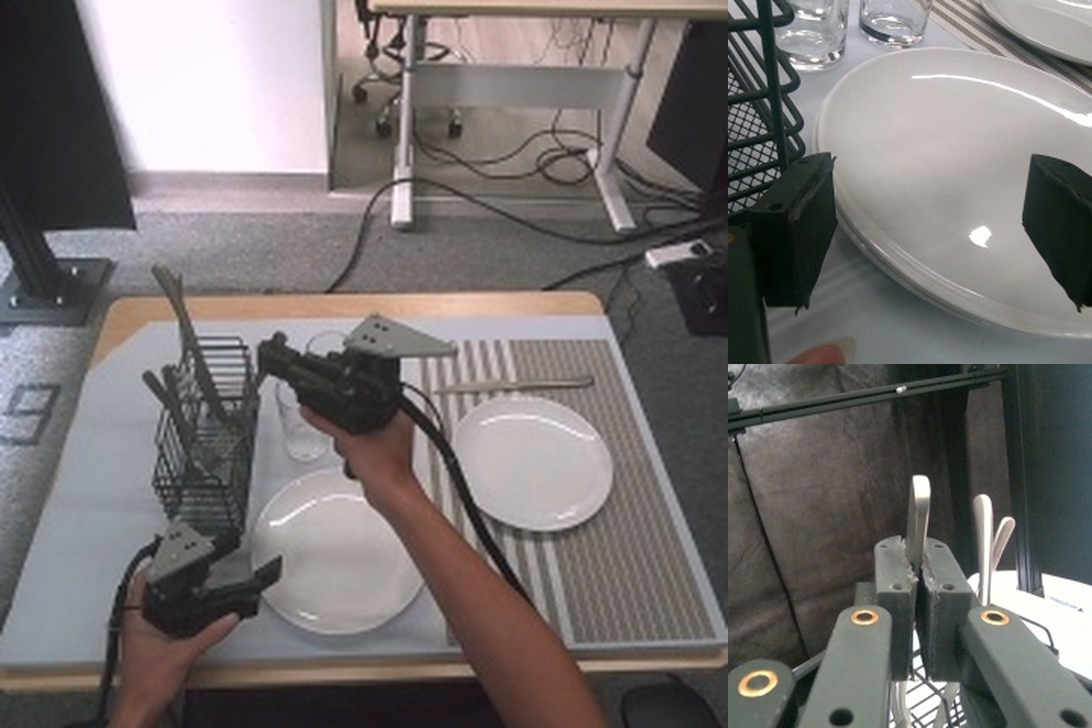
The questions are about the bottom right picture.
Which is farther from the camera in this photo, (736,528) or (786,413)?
(736,528)

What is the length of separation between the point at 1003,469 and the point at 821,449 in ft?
2.568

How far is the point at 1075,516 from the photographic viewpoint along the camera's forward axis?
1352 mm

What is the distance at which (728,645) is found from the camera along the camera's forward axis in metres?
1.005

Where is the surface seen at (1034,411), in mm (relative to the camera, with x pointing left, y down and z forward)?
(-481, -521, 1320)

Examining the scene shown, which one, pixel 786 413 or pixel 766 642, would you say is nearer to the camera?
pixel 786 413

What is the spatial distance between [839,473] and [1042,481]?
837 millimetres

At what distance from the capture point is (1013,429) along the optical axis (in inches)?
52.64

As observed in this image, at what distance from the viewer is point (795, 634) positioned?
114.3 centimetres

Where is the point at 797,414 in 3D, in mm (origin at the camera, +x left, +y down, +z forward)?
(323, -375, 911)

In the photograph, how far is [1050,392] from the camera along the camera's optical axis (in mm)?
1267

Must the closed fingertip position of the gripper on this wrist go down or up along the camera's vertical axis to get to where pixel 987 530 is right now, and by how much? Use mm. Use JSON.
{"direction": "up", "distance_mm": 22}

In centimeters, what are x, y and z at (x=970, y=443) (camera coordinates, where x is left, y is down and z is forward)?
(-24.4, -42.4, 138.9)

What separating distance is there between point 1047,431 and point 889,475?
65.0 centimetres

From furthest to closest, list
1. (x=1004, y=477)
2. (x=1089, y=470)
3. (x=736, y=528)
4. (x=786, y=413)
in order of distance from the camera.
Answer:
1. (x=1004, y=477)
2. (x=1089, y=470)
3. (x=736, y=528)
4. (x=786, y=413)

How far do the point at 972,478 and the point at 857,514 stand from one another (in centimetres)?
57.1

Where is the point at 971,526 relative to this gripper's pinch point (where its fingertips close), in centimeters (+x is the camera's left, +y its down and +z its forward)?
(-27.1, -9.3, 138.9)

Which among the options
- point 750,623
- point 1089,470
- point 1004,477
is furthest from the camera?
point 1004,477

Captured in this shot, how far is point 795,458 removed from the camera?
1008 millimetres

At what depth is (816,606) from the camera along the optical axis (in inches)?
45.70

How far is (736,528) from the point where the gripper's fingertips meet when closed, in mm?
1005

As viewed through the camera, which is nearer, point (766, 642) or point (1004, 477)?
point (766, 642)

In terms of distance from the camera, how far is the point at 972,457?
4.636 ft

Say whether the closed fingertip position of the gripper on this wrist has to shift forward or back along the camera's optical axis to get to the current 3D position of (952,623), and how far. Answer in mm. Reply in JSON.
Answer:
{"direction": "back", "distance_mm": 30}

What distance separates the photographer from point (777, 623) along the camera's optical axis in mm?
1096

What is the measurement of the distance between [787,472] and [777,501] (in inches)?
3.85

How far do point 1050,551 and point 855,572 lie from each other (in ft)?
2.785
